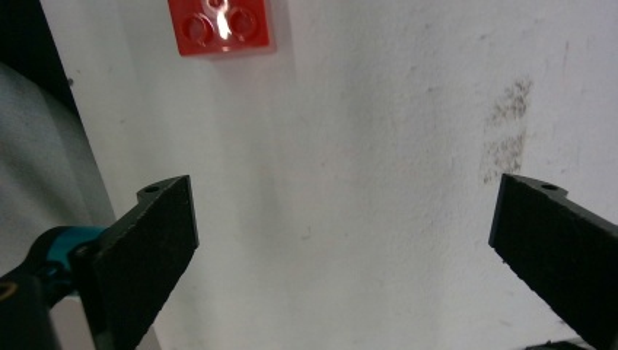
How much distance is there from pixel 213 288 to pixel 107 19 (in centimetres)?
14.4

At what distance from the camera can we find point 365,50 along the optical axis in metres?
0.150

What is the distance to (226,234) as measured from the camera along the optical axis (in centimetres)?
17.2

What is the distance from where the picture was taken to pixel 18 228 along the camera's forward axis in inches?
9.25

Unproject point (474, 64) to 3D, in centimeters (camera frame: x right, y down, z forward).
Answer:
(8.2, -5.4, 15.6)

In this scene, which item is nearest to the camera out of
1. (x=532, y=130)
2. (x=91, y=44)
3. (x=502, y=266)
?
(x=91, y=44)

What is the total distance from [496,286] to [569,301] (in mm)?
144

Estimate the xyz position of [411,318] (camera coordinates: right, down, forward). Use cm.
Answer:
(6.5, 9.1, 19.9)

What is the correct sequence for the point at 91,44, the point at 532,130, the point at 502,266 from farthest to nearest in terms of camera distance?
the point at 502,266, the point at 532,130, the point at 91,44

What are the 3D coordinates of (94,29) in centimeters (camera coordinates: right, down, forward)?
(-9.5, -6.4, 13.9)

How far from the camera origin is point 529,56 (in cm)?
15.7

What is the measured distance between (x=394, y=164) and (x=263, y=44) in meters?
0.093

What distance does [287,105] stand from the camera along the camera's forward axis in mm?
154

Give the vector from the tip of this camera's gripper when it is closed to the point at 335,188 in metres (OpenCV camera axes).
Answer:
(0.006, 0.001, 0.057)

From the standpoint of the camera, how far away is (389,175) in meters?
0.169

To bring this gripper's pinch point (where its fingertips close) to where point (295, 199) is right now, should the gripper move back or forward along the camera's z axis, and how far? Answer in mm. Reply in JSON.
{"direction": "forward", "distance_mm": 57}

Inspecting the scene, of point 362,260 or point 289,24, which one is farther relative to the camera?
point 362,260

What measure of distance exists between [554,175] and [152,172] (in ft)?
0.715

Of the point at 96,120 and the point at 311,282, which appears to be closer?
the point at 96,120

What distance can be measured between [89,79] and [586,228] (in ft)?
0.611

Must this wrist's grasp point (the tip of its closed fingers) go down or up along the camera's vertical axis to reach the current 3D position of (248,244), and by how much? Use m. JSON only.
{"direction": "down", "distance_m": 0.032}

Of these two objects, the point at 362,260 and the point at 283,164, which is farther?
the point at 362,260

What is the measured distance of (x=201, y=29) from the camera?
0.106 meters

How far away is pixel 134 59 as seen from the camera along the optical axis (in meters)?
0.144

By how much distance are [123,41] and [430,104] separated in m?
0.148

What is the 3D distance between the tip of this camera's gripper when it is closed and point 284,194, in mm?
60

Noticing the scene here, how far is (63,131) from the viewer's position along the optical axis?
0.235 m
